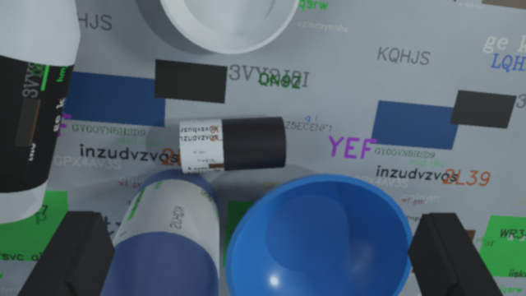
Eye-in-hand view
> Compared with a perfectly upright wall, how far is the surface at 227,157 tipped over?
80°
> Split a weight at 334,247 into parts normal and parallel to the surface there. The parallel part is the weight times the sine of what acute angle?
0°
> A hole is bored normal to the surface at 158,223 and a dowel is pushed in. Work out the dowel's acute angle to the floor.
0°
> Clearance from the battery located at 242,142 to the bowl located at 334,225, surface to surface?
0.7 cm
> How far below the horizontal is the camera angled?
71°
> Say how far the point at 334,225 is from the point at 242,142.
8.2 cm
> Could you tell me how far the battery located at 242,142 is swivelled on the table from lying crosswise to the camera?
1°
